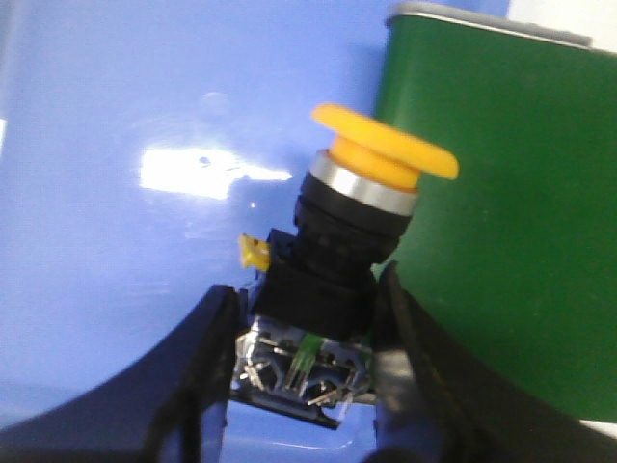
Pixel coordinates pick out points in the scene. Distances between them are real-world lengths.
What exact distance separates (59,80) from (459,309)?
22.0cm

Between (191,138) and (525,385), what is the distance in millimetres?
192

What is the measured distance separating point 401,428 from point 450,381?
0.066 ft

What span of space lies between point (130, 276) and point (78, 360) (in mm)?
51

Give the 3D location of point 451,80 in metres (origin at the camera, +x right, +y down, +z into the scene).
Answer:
(0.056, -0.051, 0.187)

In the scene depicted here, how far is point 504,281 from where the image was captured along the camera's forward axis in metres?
0.192

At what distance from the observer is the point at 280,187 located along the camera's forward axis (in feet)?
0.821

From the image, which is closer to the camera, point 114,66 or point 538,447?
point 538,447

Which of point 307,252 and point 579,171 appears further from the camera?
point 579,171

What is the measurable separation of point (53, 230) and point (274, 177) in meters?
0.116

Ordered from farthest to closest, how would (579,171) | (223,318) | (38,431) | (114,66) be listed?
(114,66) → (579,171) → (223,318) → (38,431)

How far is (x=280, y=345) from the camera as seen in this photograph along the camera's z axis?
0.392 ft

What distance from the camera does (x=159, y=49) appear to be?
0.243m

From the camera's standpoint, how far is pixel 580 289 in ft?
0.635

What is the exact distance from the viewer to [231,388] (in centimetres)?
12.0

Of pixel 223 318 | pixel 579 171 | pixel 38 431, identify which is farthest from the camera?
pixel 579 171

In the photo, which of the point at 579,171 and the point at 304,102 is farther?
the point at 304,102

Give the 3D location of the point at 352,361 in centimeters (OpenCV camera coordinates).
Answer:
(1.1, 3.9, 12.3)

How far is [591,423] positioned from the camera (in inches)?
7.98

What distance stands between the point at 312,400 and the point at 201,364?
5.2 cm

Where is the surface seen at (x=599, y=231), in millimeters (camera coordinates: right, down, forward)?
(117, 9, 193)

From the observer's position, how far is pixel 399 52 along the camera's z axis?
0.185 metres

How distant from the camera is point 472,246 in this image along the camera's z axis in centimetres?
19.1
